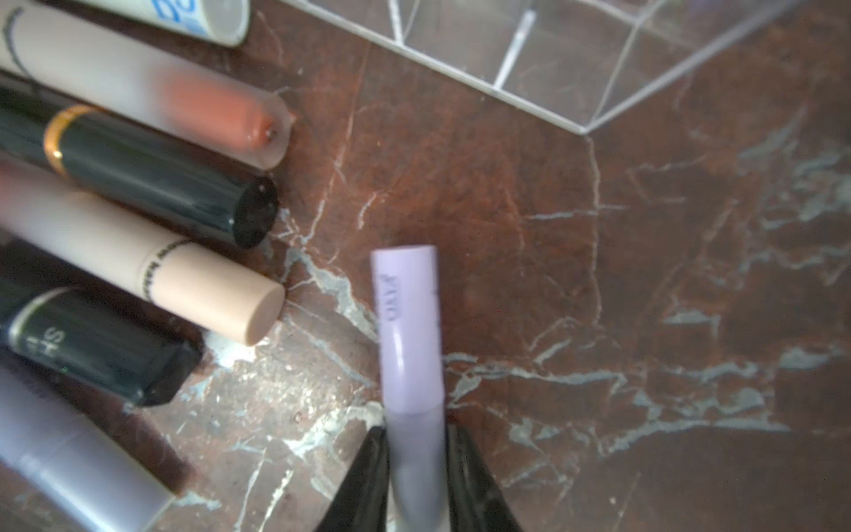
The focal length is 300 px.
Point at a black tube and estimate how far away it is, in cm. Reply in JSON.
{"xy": [125, 161], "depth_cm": 7.5}
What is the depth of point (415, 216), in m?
0.090
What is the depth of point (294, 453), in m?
0.101
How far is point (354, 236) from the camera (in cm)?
9.2
